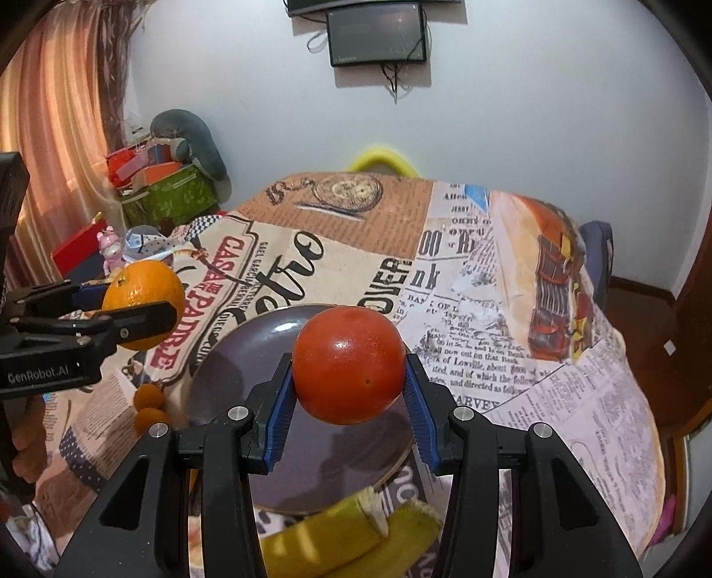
distance camera the orange at (x=142, y=298)
Use cm. Say it as you would aloud.
thirteen centimetres

Distance of the spot at pixel (x=416, y=327) relative to the red tomato at (x=349, y=365)? Use cm. Say it as you would aloud.
twenty centimetres

How far away does the spot at pixel (x=416, y=327) sit from the point where this was shot? Use cm. Say it as you would aloud.
twenty-eight centimetres

Camera-to-spot at pixel (x=143, y=276) range? Use cm. Say it as you would aloud.
thirteen centimetres

What's the distance from my viewpoint to the red tomato at (x=349, y=365)? Use cm. Say it as you would aloud.
nine centimetres

Given 10 centimetres, is the spot at pixel (x=214, y=343) nearer the camera than that? Answer yes or no.
no

